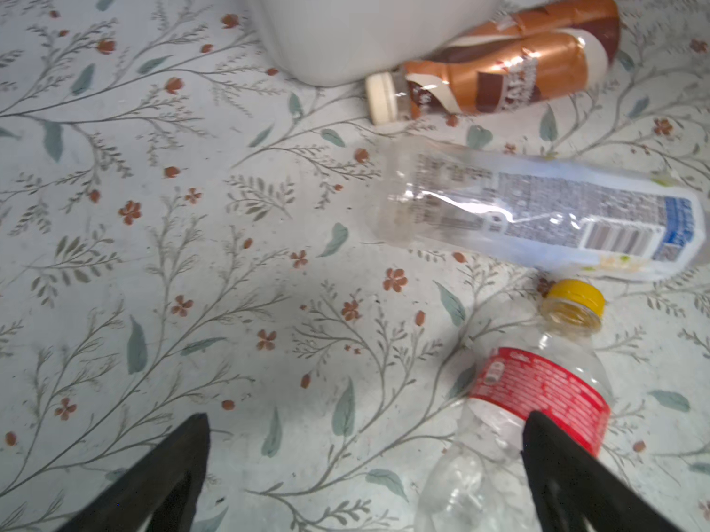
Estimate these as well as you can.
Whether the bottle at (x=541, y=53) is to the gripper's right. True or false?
true

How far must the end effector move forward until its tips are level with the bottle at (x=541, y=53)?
I'd say 7 in.

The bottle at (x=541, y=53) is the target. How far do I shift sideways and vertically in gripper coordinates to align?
You'd move 5 in to the right and 4 in up.

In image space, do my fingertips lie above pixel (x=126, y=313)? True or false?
False.

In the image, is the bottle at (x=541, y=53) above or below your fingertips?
The bottle at (x=541, y=53) appears above the fingertips in the image.

